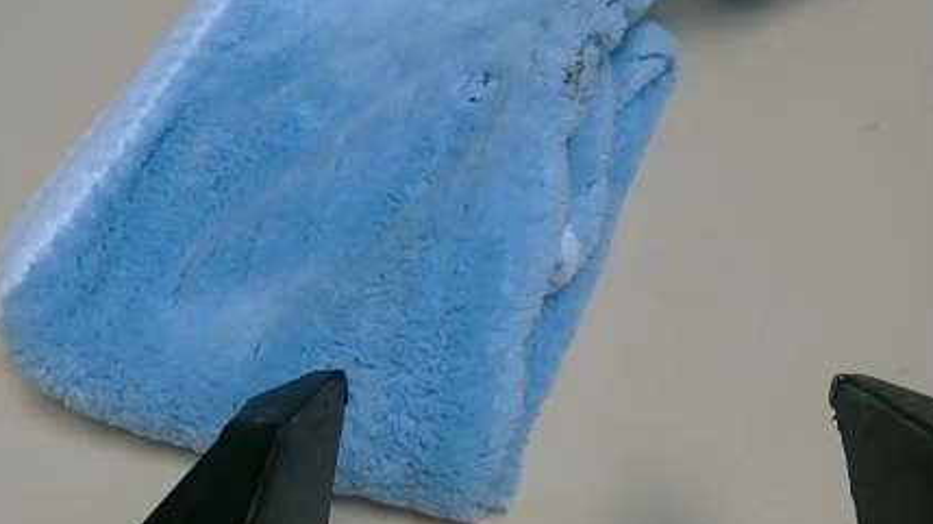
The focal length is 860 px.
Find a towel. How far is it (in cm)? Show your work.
Location: (362, 172)
Endpoints: (134, 81), (601, 261)
Span in pixels = √((601 - 134)² + (261 - 81)²) = 500 px
Physical span ≈ 12.2 cm
Distance = focal length × physical span / span in pixels = 860 × 12.2 / 500 = 21.0 cm
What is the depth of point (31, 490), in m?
0.164
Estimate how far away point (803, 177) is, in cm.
22.8
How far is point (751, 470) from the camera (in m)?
0.176
